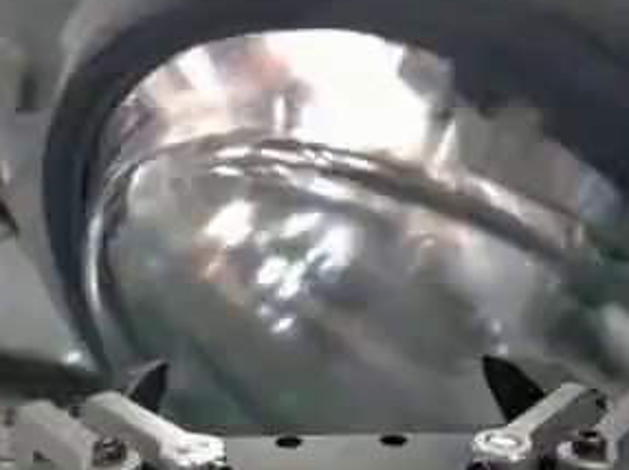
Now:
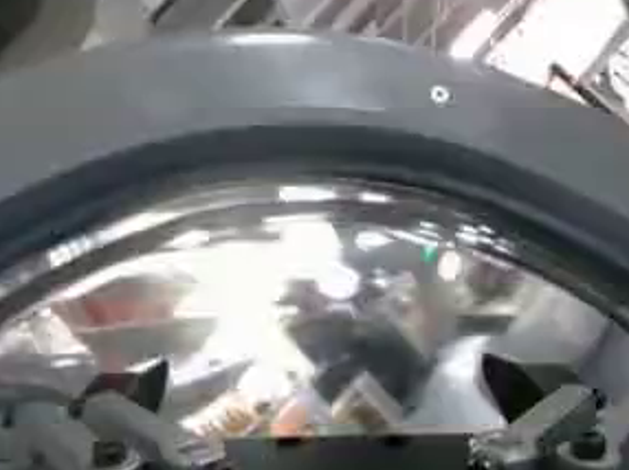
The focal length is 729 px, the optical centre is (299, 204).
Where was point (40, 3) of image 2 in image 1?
out of view
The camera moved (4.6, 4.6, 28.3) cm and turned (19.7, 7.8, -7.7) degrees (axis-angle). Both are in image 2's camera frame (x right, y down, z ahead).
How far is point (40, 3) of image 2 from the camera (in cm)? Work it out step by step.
In image 1: out of view, so can't triangulate
Depth ≈ 475.6 cm
